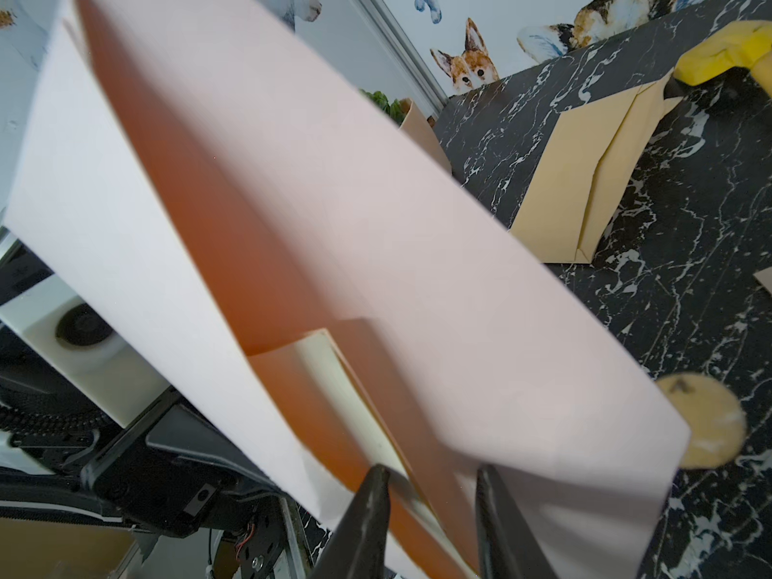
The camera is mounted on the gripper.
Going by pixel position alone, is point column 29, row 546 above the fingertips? No
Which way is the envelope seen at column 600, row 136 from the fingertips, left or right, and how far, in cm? 17.9 right
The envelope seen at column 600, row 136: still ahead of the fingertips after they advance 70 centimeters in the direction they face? No
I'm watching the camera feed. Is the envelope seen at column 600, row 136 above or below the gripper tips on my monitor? Above
